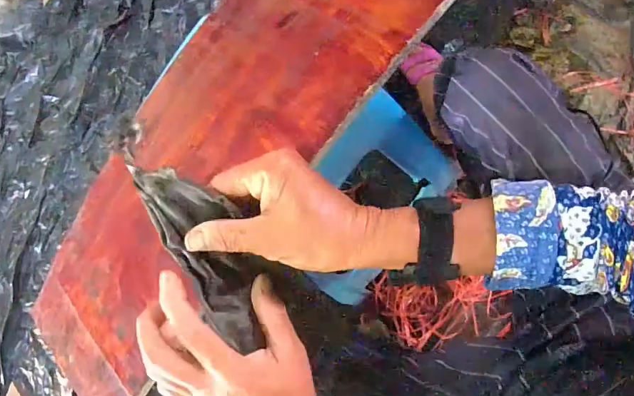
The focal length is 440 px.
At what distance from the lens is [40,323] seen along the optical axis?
22.40 inches

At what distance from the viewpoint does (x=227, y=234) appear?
0.277m

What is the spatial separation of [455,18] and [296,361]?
2.695 ft

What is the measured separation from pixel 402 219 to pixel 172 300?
0.506ft

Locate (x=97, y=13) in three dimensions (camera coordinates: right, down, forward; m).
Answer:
(-0.755, -0.669, 1.306)

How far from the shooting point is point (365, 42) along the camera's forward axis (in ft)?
1.425

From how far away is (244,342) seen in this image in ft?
0.992

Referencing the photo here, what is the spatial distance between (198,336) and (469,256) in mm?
182

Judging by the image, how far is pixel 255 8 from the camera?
496 mm

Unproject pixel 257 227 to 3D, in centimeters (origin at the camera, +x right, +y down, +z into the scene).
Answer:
(-3.8, 1.8, 27.5)

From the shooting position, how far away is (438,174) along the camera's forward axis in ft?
2.343

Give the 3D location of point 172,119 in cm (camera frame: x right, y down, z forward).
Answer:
(-17.5, -9.9, 51.1)

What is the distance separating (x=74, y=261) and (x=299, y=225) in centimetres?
42.7

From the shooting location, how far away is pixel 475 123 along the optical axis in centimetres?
43.1

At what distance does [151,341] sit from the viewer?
27.1 cm

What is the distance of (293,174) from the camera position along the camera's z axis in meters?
0.269
